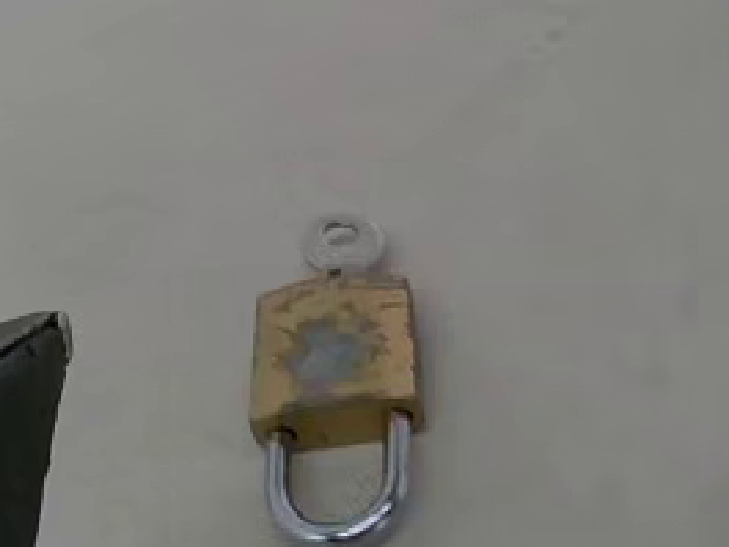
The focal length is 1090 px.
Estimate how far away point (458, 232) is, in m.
0.161
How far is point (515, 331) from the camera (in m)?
0.148
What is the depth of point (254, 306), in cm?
15.9
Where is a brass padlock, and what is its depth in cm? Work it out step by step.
Position in the image: (336, 350)
Opposite edges: (251, 383), (419, 383)
Size in pixels = 419 − 251 = 168 px
Real size ≈ 2.3 cm
Depth = focal length × real size / size in pixels = 1090 × 2.3 / 168 = 14.9 cm
